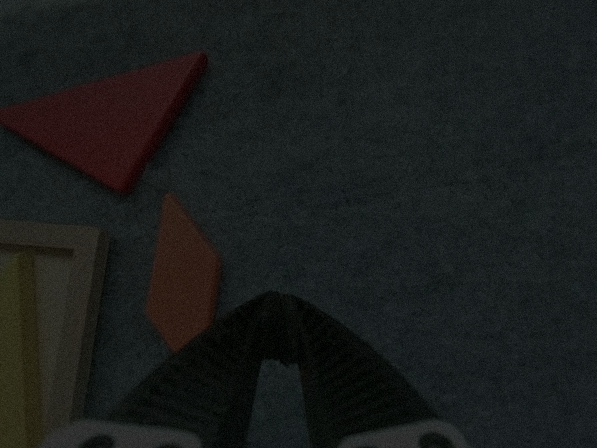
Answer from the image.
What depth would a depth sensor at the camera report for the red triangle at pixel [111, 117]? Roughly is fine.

178 millimeters.

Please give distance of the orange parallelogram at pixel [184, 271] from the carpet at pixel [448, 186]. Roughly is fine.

114 millimeters.

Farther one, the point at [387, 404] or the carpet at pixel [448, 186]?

The carpet at pixel [448, 186].

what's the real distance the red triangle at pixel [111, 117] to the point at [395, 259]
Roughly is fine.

133 millimeters.

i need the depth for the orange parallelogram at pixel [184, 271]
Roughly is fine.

172 millimeters.

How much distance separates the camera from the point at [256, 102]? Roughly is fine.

183 millimeters.

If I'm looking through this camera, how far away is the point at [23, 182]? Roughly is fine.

183 millimeters.

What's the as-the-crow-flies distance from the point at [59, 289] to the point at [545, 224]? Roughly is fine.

199 millimeters.

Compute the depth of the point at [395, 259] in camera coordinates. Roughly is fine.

172 millimeters.

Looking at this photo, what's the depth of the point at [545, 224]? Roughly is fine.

171 millimeters.

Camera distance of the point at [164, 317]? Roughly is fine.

169 millimeters.

